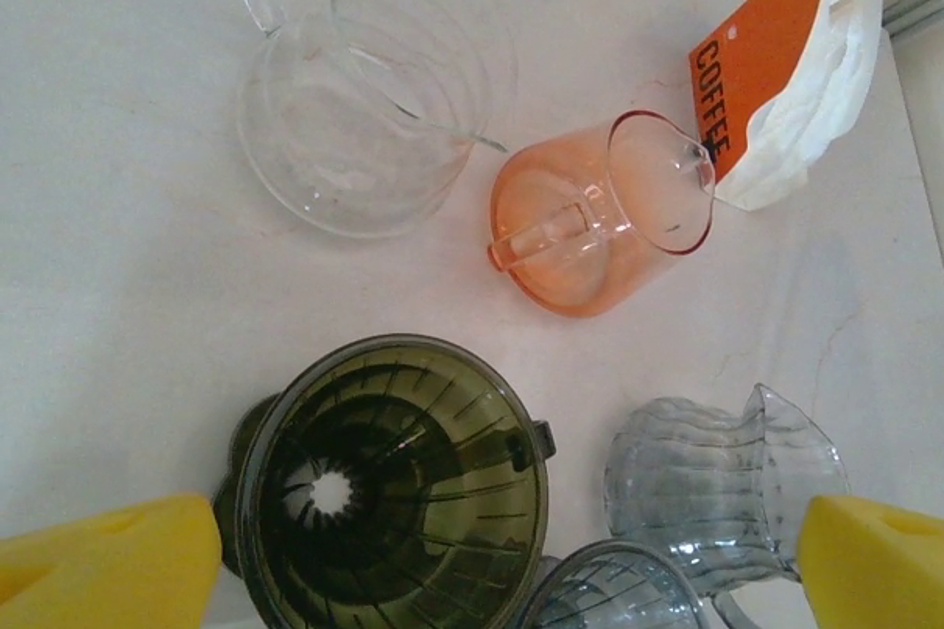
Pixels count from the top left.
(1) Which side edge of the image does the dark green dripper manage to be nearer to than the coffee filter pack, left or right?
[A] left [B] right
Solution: [A]
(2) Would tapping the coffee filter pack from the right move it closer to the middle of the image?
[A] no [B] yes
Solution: [B]
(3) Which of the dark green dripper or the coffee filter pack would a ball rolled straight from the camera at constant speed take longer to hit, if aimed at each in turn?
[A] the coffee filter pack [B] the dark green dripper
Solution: [A]
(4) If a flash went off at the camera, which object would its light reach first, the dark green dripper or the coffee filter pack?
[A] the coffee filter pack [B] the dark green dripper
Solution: [B]
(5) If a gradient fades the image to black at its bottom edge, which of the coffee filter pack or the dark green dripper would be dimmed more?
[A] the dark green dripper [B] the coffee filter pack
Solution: [A]
